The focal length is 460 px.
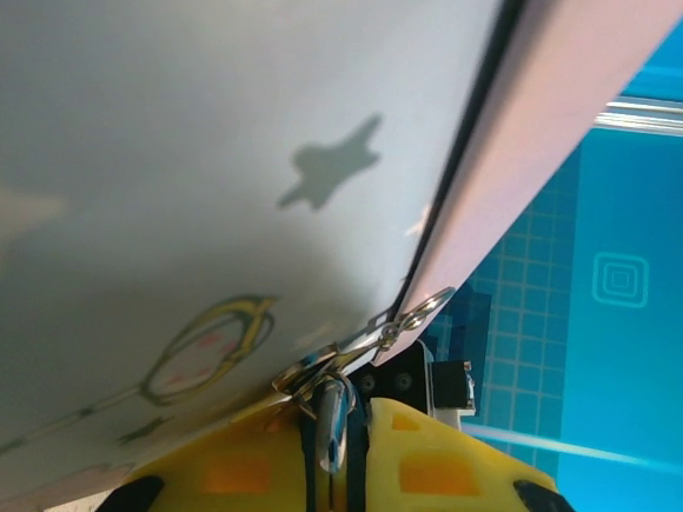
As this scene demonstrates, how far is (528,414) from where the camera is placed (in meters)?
0.637

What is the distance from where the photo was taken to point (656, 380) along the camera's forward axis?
2.085 feet

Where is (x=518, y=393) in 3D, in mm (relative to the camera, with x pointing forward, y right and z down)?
(644, 248, 193)

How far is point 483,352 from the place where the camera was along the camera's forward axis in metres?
0.660

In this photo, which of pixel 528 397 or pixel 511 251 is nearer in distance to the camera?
pixel 528 397

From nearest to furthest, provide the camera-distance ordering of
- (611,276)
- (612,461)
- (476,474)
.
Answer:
1. (476,474)
2. (612,461)
3. (611,276)

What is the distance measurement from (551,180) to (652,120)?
17.1cm

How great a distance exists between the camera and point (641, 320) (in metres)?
0.655

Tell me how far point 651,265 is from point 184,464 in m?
0.769

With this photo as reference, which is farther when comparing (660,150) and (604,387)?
(660,150)

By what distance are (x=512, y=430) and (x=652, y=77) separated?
0.532 meters

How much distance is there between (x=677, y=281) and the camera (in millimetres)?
664

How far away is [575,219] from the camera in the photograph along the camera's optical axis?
694 millimetres

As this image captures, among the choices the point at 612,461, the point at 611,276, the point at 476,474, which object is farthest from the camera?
the point at 611,276

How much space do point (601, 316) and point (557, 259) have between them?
0.099 m

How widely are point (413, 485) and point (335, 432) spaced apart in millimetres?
13

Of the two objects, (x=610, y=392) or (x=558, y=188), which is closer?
(x=610, y=392)

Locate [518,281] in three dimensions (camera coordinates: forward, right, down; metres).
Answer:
(0.679, 0.260, 0.038)

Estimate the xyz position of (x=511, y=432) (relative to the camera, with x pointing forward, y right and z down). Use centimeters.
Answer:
(63.3, 23.5, 24.4)

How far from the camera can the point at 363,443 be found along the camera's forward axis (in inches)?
2.84

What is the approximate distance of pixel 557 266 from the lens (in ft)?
2.231

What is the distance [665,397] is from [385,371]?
1.966 ft

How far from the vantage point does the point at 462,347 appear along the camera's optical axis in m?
0.663
